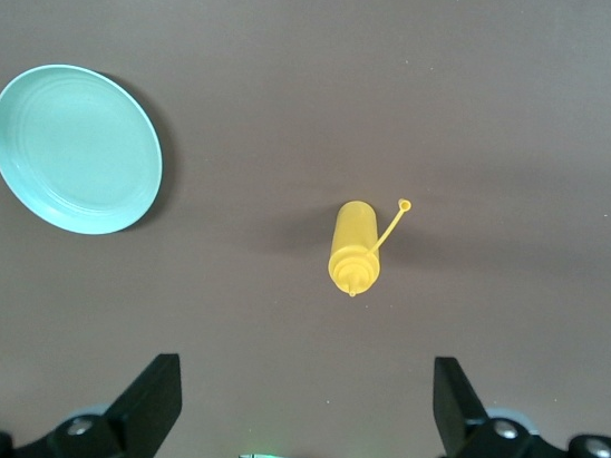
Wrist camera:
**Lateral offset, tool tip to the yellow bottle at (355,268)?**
right by 2.7 centimetres

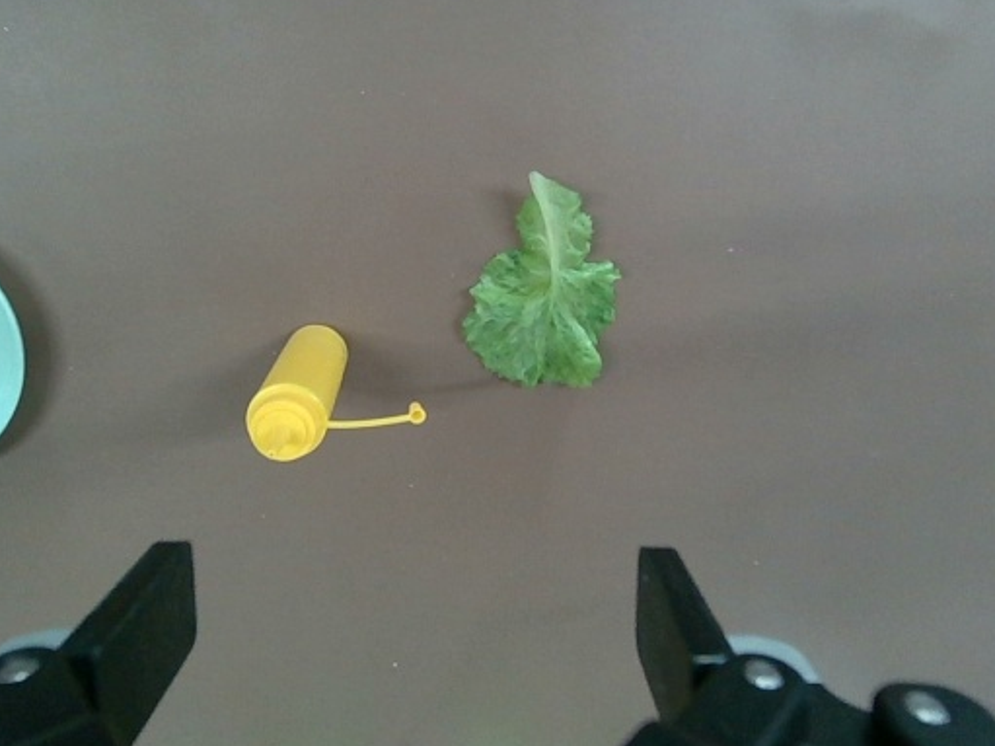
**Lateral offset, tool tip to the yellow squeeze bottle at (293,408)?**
left by 8.8 centimetres

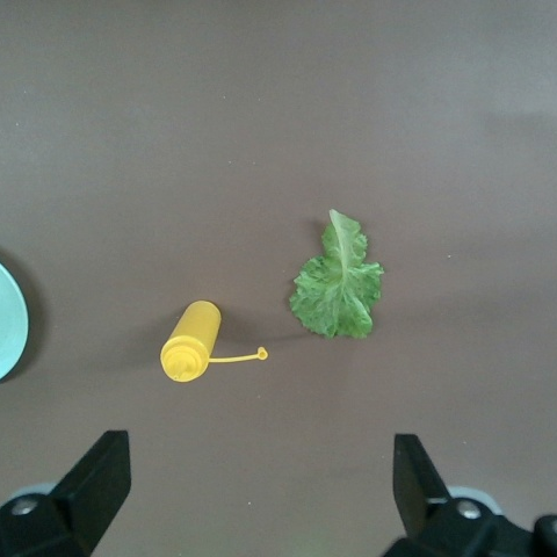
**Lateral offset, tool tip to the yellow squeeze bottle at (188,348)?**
left by 8.9 centimetres

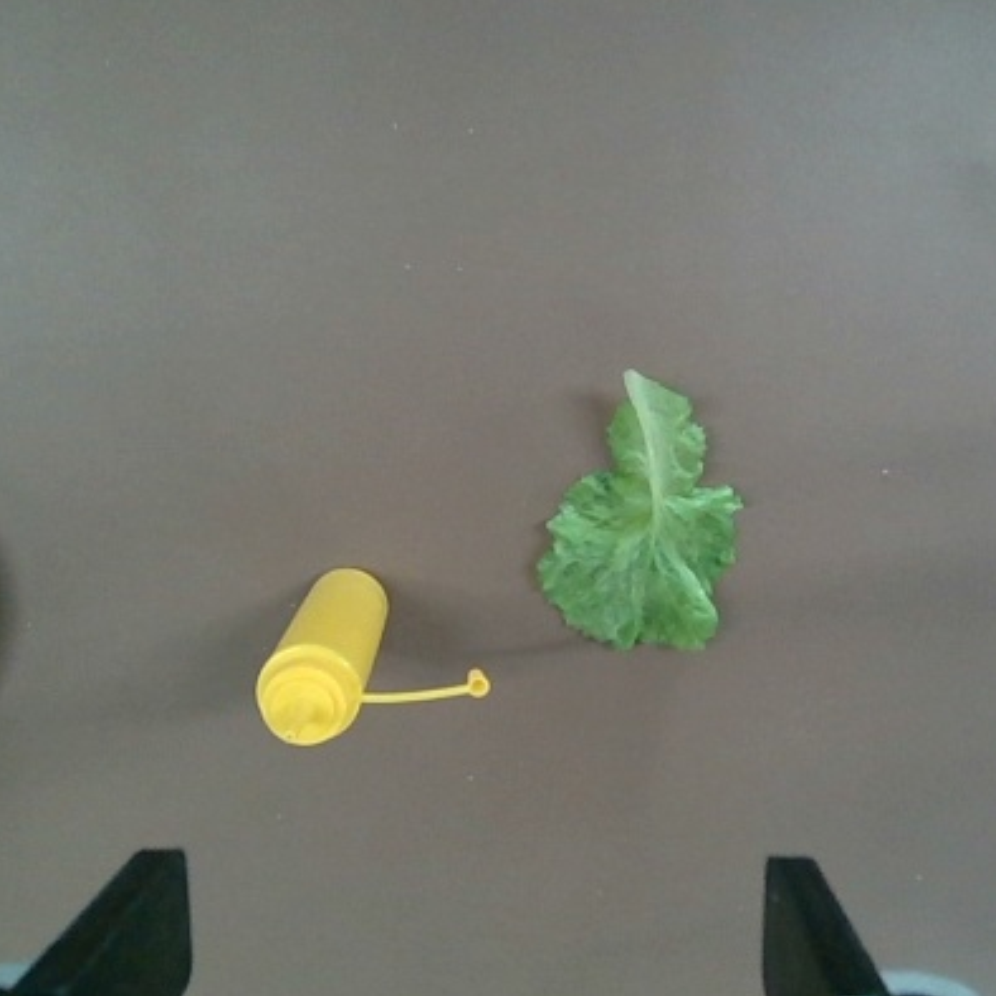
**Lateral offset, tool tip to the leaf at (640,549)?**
right by 6.8 centimetres

